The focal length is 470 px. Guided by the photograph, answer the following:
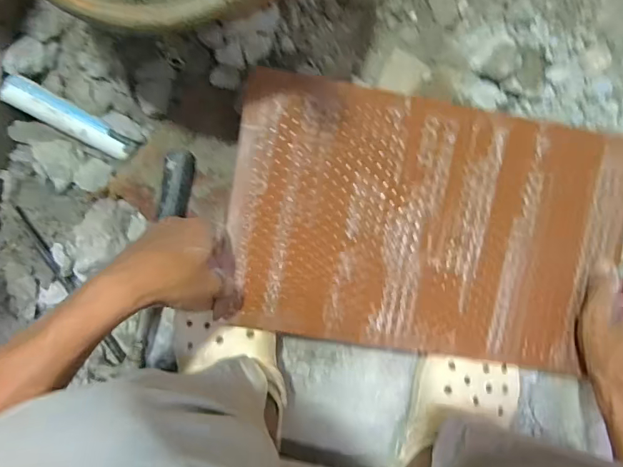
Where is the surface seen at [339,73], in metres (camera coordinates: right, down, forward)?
(0.032, -0.181, 0.531)

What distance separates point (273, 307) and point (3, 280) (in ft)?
1.075

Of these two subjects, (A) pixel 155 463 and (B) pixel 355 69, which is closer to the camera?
(A) pixel 155 463

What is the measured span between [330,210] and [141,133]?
0.795 ft

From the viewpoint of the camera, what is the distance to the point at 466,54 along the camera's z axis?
0.522 meters

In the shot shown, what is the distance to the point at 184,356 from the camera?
0.503 m

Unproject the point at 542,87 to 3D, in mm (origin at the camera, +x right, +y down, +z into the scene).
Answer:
(249, -157, 499)

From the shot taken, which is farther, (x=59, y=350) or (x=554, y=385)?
(x=554, y=385)

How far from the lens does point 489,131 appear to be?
457mm

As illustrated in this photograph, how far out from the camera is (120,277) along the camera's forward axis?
13.20 inches

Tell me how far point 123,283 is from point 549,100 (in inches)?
18.43

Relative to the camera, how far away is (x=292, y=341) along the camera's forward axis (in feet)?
1.802

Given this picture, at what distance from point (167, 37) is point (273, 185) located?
0.220m

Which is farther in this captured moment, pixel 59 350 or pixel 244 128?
pixel 244 128

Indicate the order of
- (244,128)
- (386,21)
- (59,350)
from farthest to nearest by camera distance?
1. (386,21)
2. (244,128)
3. (59,350)

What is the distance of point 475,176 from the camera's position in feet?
1.514

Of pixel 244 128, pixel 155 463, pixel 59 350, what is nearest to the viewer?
pixel 155 463

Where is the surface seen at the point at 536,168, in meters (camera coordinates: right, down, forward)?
(0.226, -0.065, 0.465)

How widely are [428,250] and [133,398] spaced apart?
0.351 m

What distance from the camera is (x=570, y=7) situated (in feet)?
1.608

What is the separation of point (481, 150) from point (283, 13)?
0.259 m

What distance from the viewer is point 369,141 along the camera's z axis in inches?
17.71

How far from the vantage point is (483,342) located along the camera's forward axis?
47.9 centimetres
